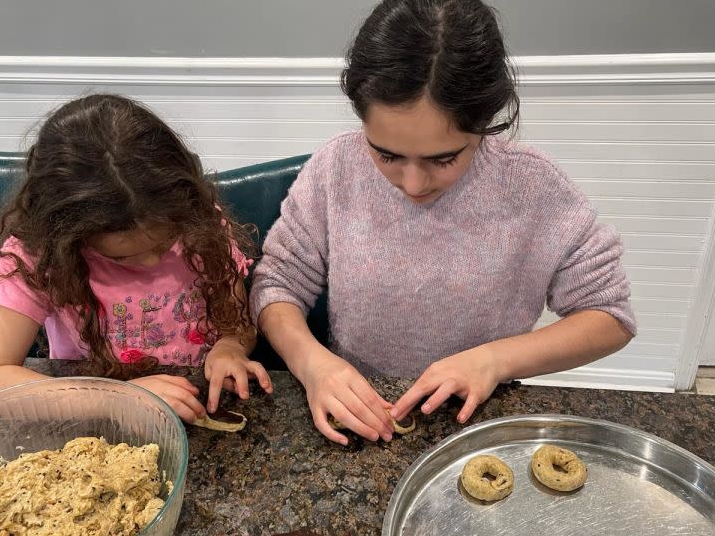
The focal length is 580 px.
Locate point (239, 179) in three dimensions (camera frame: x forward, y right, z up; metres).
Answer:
(1.14, -0.23, 0.17)

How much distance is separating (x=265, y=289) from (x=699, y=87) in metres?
1.38

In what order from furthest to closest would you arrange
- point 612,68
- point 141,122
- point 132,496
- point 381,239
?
point 612,68
point 381,239
point 141,122
point 132,496

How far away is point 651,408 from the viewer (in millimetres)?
761

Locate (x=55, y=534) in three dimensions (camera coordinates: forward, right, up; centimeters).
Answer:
(58, -30, -26)

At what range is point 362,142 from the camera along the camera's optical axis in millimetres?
1013

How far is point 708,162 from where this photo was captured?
172 cm

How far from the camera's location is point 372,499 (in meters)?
0.66

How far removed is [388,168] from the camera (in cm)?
88

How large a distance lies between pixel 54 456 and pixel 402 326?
587 mm

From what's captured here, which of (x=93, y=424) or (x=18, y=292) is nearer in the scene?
(x=93, y=424)

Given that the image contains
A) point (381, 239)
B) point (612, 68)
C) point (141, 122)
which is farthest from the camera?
point (612, 68)

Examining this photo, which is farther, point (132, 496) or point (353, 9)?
point (353, 9)

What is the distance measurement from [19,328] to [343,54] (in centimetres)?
119

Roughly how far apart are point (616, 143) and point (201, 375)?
4.69 feet

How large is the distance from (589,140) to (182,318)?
1304mm

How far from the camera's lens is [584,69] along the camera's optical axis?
1636 millimetres

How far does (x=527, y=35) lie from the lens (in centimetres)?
165

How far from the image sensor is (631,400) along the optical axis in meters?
0.78

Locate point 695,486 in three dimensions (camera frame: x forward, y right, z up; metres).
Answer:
(0.68, 0.40, -0.26)

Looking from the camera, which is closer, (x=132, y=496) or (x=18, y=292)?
(x=132, y=496)

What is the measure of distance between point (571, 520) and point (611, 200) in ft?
4.58

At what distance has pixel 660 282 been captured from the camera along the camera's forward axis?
77.0 inches
